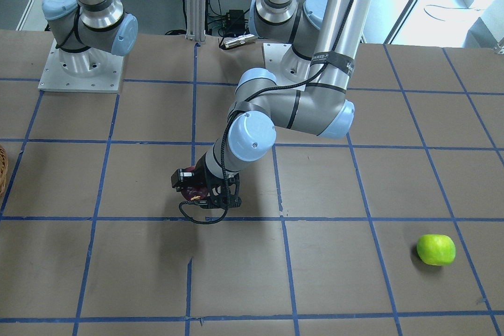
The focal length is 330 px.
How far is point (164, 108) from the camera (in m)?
1.033
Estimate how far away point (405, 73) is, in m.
1.161
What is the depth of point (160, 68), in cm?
111.7
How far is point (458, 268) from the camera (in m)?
0.822
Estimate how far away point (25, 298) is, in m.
0.740
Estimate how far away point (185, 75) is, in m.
1.102
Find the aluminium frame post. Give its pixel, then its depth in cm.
(195, 9), 108.9 cm
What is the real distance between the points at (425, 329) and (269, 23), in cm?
87.4
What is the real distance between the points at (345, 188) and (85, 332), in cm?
74.8
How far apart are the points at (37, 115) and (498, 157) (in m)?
1.417
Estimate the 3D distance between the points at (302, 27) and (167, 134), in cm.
50.4
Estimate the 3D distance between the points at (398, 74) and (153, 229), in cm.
99.9
